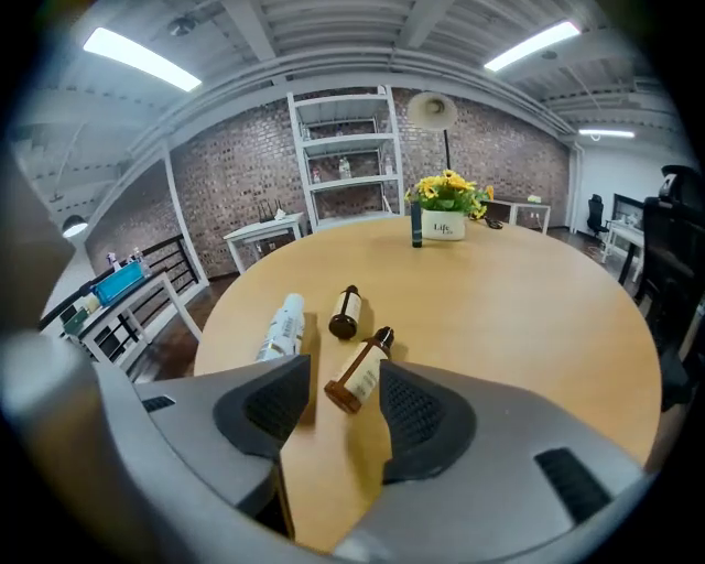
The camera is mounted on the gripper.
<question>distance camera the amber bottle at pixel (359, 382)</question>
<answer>0.107 m</answer>
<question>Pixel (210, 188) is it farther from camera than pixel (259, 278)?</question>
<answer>yes</answer>
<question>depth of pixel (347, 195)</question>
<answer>2.152 m</answer>
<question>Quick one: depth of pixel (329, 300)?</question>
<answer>0.253 m</answer>
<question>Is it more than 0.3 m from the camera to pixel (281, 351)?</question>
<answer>no</answer>
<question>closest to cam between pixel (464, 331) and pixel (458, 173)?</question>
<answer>pixel (464, 331)</answer>
